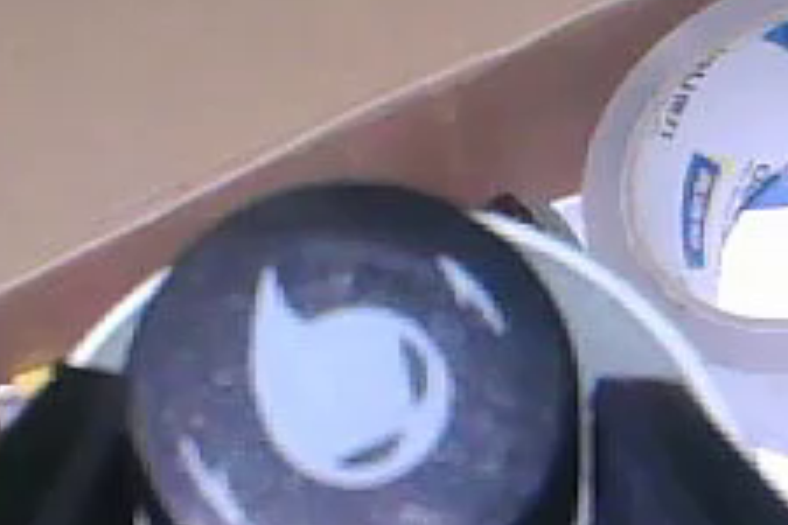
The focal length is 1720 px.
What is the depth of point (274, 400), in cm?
10.7
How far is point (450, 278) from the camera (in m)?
0.113
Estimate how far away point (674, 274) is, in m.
0.396
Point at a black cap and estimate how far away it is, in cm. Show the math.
Position in the image: (351, 365)
Opposite edges: (131, 435), (576, 435)
Apparent size = 576 - 131 = 445 px
Real size ~ 2.8 cm
Distance from the camera = focal length * real size / apparent size = 1720 * 2.8 / 445 = 10.8 cm
